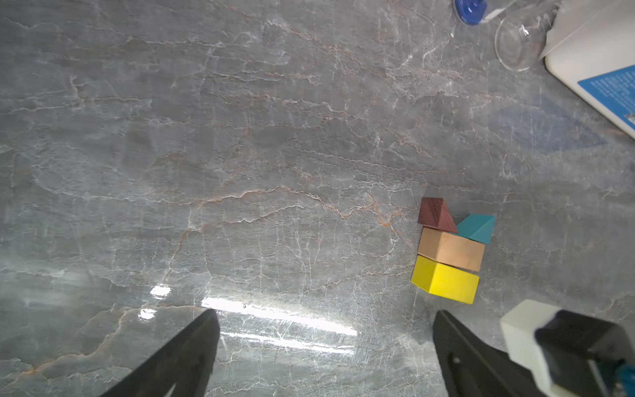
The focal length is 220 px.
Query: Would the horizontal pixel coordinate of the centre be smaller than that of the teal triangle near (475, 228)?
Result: yes
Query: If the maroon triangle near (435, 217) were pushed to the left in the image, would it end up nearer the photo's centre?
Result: yes
